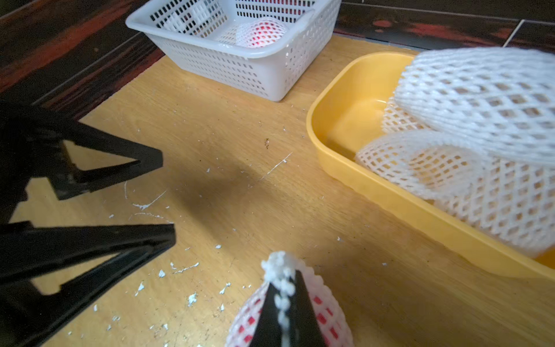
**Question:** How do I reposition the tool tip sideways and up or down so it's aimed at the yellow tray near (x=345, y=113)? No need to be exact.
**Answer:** 91mm right, 33mm up

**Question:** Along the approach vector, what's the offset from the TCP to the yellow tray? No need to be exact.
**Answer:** 225mm

